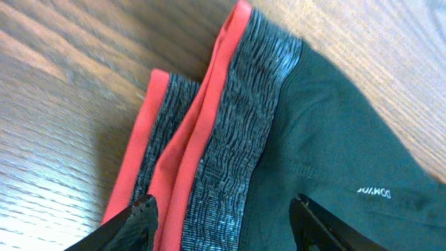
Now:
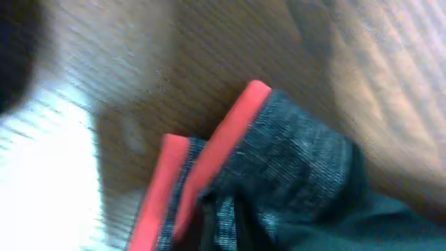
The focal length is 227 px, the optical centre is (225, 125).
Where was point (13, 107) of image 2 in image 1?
out of view
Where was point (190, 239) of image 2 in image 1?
on the gripper
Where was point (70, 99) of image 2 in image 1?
out of view
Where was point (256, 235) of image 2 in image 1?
on the gripper
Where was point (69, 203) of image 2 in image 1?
out of view
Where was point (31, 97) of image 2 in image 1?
out of view
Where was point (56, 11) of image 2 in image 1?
out of view
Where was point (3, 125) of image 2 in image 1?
out of view
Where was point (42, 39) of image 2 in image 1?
out of view
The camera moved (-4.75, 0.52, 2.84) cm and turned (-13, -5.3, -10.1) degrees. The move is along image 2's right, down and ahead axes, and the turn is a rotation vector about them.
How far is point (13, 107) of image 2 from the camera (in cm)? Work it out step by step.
Match in image 1: out of view, so can't triangulate
Depth ~ 7.6 cm
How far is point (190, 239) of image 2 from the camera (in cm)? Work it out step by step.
Match in image 1: it moves with the camera, so can't triangulate
Depth ~ 6.0 cm
